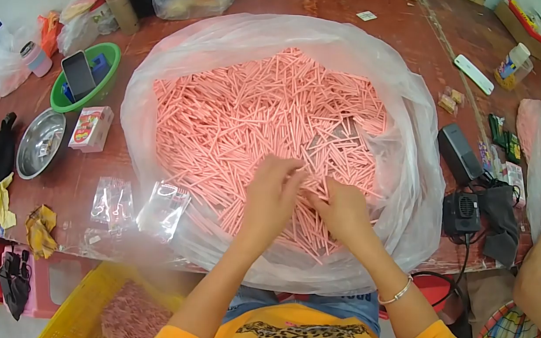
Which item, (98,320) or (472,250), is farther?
(98,320)

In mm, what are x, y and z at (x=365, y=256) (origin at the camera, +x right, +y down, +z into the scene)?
(133, 119, 341)

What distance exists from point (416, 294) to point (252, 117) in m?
0.424

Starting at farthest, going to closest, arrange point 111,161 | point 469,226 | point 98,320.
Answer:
point 98,320
point 111,161
point 469,226

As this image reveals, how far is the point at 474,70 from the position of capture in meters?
0.611

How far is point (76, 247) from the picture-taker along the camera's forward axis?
18.01 inches

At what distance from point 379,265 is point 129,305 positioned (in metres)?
0.903

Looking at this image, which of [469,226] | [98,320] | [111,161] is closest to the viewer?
[469,226]

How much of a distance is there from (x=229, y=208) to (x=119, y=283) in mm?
705

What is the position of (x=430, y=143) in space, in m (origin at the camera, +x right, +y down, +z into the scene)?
(0.290, -0.056, 0.426)

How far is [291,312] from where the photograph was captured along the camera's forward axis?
401mm

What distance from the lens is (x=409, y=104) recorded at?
484 millimetres

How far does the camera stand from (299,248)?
43.9 cm

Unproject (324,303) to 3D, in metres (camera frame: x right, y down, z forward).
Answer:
(0.118, 0.289, 0.523)

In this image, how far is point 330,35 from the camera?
13.90 inches

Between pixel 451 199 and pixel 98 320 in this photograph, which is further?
pixel 98 320

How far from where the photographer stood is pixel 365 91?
0.540m

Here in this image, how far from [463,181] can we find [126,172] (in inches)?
28.96

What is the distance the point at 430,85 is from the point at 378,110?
0.220m

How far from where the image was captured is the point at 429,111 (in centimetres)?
43.7

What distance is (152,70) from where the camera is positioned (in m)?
0.400

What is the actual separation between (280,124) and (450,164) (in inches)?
15.13
